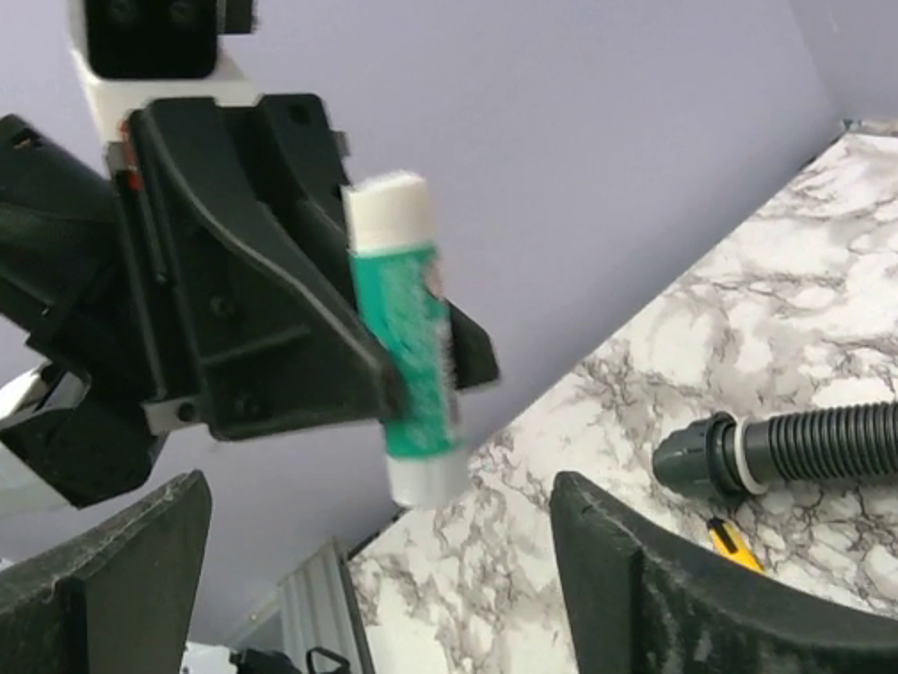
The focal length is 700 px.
what is distance of the glue stick @ column 393, row 251 to the camera
Tell me briefly.
Answer:
Around 0.146m.
What's the distance to the white cap @ column 386, row 207 from the camera position? Tell me briefly.
Answer:
Depth: 0.145m.
What's the minimum gripper opening that fits around the white cap @ column 386, row 207? Tell me briefly.
Answer:
Approximately 0.018m.
Measure how far the white cap @ column 386, row 207 and the glue stick @ column 393, row 251 are from each other. Tell me briefly.
Answer:
Around 0.009m, point to point.
